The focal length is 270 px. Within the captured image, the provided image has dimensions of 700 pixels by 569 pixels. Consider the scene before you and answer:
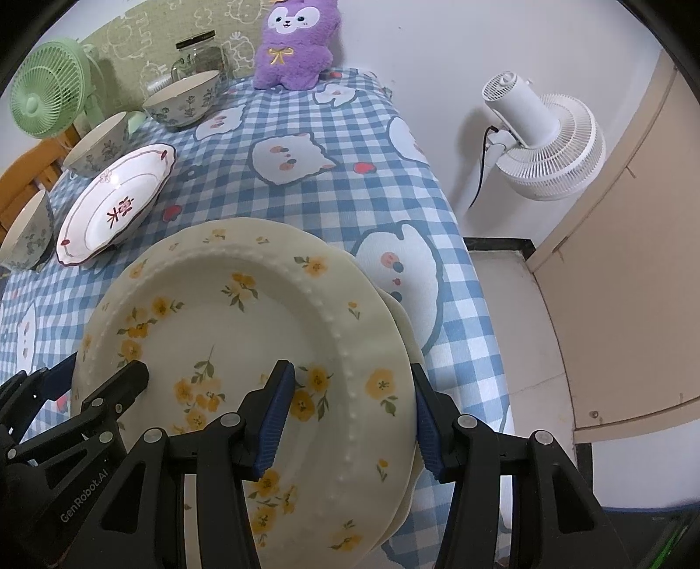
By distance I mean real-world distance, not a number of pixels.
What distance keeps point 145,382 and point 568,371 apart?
1.344m

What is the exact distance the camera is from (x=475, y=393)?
0.502 feet

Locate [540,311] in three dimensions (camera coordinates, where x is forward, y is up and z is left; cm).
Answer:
(100.1, -4.9, -87.8)

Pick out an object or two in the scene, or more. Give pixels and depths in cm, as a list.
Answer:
- white fan (547,140): 34.7 cm

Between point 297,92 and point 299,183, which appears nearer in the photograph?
point 299,183

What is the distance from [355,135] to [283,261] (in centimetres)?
22.8

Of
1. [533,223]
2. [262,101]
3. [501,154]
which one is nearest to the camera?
[262,101]

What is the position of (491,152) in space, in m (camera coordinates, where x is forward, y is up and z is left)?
(0.444, 0.312, -0.300)

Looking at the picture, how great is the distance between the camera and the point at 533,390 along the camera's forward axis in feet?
2.816

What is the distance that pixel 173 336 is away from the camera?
5.32 inches

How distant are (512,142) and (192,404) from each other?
2.089 ft

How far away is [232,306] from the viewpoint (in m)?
0.139

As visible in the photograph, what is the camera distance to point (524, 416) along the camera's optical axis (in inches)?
32.25

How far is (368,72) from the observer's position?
0.390 meters

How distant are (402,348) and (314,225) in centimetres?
13.6

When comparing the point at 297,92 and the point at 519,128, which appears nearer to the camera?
the point at 297,92

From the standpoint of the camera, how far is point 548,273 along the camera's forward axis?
96.7cm

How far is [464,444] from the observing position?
2.70 inches
